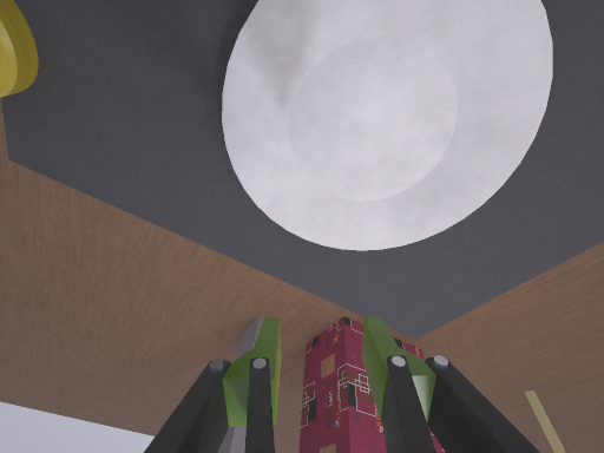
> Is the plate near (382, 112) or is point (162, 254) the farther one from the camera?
point (162, 254)
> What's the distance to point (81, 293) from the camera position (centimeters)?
~146.8 centimeters
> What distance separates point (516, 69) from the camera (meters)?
~0.161 meters
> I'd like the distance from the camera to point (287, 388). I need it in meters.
~2.092 meters
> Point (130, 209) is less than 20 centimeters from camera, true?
no
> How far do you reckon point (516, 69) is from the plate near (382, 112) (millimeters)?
~77 millimeters
